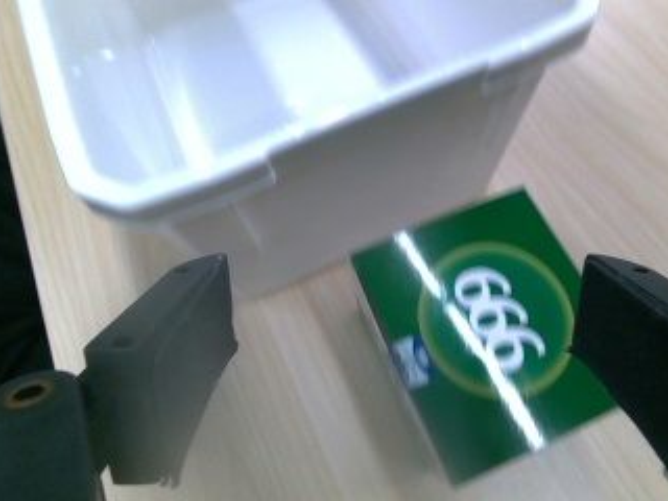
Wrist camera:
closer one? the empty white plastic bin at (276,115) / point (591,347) point (591,347)
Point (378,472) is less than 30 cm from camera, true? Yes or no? yes
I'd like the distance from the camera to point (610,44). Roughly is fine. approximately 29 cm
